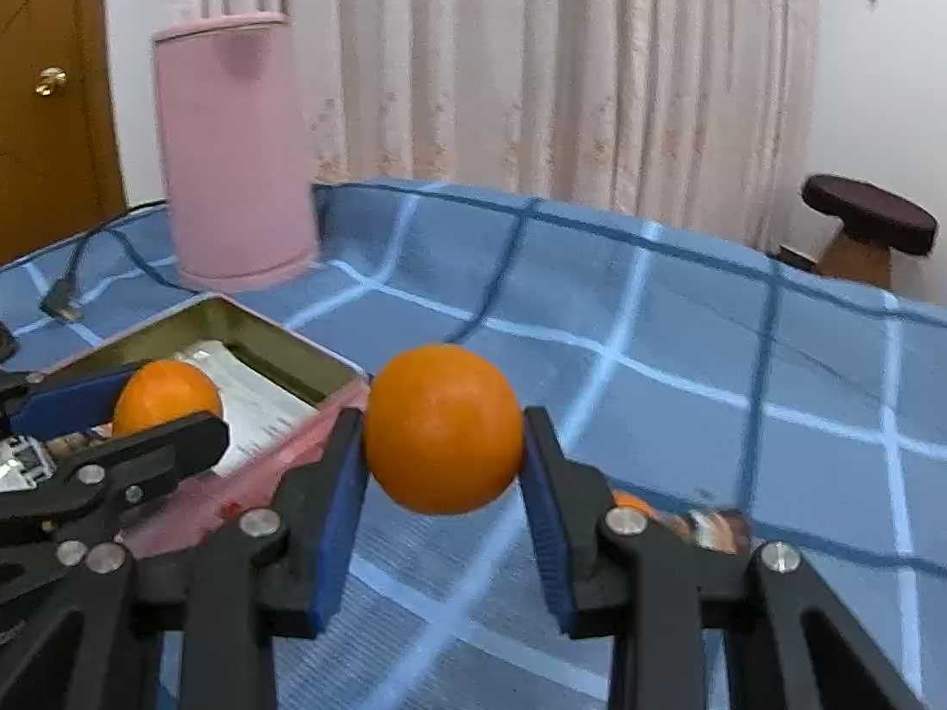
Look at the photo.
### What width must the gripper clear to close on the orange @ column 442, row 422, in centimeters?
3.3

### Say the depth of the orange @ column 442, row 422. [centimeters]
10.2

